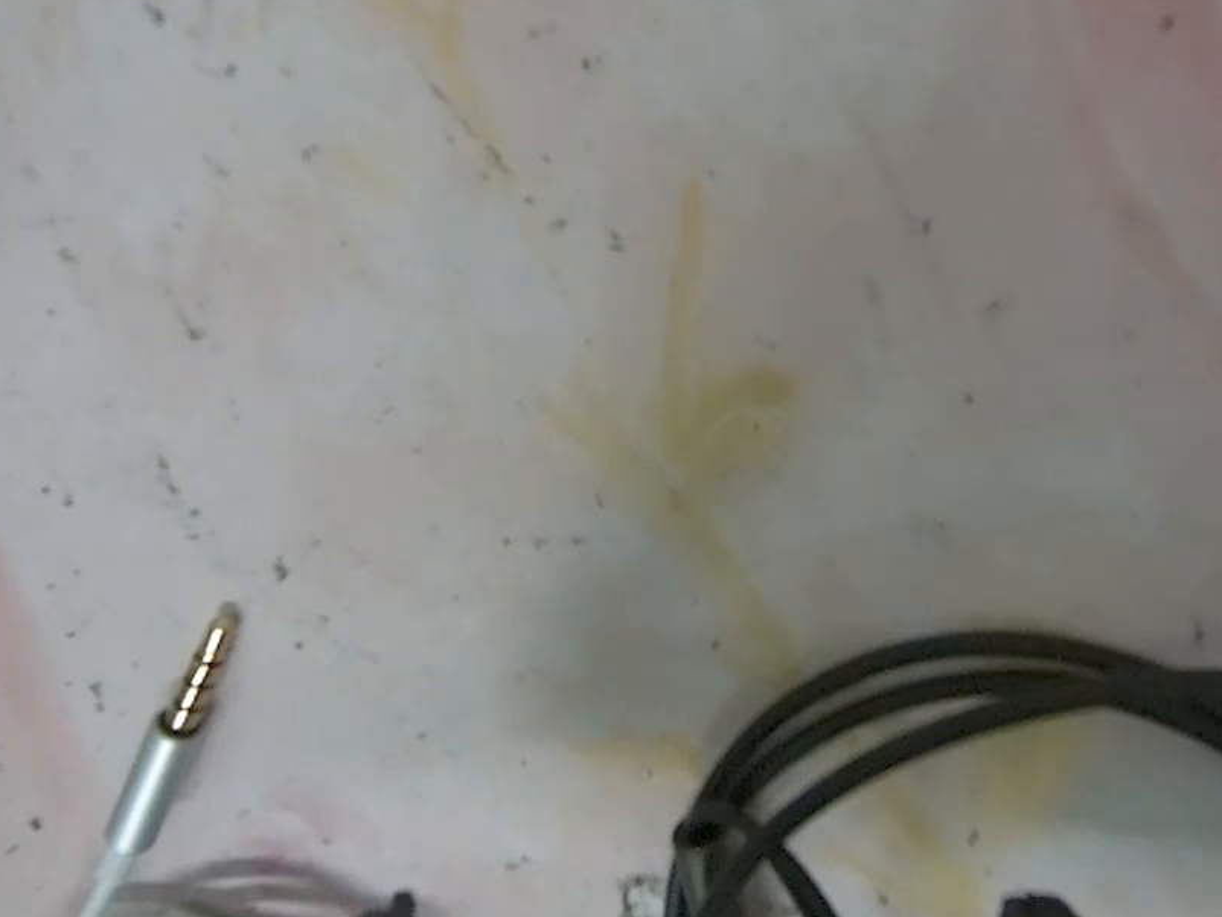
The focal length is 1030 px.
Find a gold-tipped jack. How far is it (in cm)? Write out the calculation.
Location: (191, 704)
Endpoints: (173, 736), (240, 611)
Size in the image = √((240 − 173)² + (736 − 611)²) = 142 px
Real size ≈ 1.7 cm
Depth = focal length × real size ÷ size in the image = 1030 × 1.7 ÷ 142 = 12.3 cm
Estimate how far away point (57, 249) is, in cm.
11.0
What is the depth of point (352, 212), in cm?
10.4
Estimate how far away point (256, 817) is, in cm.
12.7
